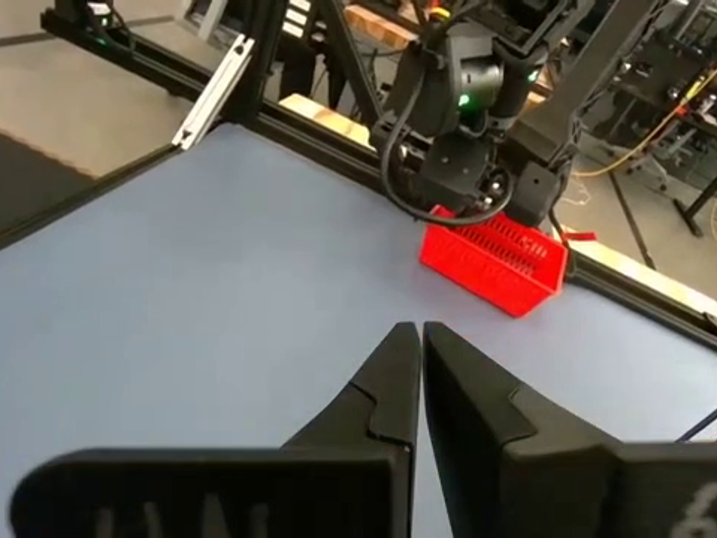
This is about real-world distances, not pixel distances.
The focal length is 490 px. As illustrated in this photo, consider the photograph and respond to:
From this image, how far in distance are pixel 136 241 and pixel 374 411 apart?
39.0 centimetres

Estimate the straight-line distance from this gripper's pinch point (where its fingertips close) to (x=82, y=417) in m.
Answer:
0.27

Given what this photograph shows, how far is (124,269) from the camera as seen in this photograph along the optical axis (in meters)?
0.38

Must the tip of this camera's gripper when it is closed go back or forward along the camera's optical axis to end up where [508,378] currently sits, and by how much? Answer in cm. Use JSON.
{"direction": "back", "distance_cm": 3.3}

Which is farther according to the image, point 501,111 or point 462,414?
point 501,111

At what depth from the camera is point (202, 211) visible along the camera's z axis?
18.34 inches

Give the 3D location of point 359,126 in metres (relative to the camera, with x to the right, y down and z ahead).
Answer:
(0.002, -0.212, 0.726)

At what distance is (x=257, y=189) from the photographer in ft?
1.71

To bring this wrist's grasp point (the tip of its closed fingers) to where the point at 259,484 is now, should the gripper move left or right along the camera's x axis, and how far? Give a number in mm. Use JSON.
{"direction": "left", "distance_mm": 24}

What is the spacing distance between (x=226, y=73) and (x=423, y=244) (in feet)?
0.98

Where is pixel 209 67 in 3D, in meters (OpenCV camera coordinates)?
(-0.197, -0.267, 0.657)

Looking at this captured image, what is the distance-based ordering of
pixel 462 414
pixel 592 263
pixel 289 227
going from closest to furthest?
pixel 462 414 < pixel 289 227 < pixel 592 263

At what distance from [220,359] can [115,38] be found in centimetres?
53.1

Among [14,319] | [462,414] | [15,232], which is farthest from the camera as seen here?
[15,232]

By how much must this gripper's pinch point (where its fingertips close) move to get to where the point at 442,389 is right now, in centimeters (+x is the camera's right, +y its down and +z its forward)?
(-0.2, 0.2, -2.7)

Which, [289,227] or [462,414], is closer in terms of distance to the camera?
[462,414]

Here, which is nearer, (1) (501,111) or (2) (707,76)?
(1) (501,111)

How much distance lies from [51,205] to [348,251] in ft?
0.84

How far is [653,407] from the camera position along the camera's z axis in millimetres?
470

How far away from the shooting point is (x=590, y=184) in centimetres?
329.8

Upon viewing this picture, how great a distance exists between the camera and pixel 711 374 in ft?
1.80

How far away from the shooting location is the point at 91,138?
189.9 centimetres

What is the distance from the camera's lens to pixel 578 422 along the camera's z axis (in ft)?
0.20

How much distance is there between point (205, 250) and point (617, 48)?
17.38 inches

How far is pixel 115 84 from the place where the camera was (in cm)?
224.8

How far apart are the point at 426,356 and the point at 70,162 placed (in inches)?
78.50

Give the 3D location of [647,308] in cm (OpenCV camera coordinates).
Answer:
(36.7, 5.0, 59.8)
